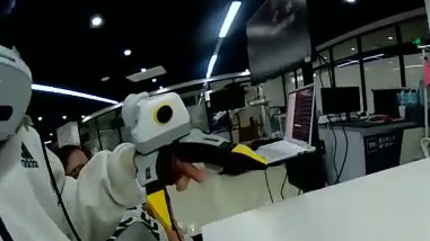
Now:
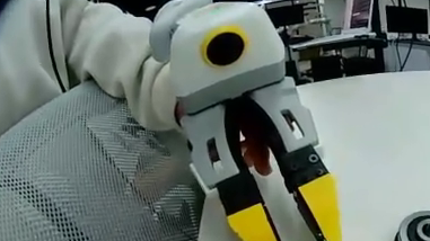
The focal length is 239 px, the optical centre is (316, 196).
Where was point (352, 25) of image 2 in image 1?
[294, 134]
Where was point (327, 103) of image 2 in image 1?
[284, 235]
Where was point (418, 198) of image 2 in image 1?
out of view
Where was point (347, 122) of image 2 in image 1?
out of view
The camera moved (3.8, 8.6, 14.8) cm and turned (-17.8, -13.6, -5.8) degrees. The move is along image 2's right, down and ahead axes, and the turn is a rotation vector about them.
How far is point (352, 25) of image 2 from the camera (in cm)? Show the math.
In image 1: (294, 134)
Lens distortion: too large to triangulate
Estimated depth ~ 71.5 cm
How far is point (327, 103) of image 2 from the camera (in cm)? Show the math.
In image 1: (284, 235)
Lens distortion: too large to triangulate
Estimated depth ~ 41.3 cm
